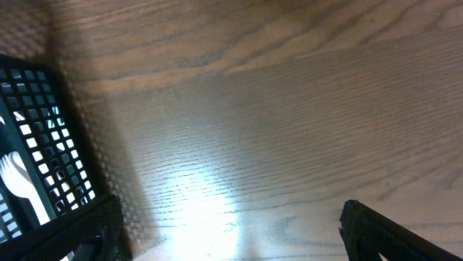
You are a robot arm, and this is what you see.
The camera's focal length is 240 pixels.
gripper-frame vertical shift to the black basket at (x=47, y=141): Down: 29 mm.
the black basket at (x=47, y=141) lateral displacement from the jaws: Left: 171 mm.
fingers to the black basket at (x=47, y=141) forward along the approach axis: 120 mm.
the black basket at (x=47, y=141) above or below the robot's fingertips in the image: Above.
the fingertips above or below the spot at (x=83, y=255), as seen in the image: Above.
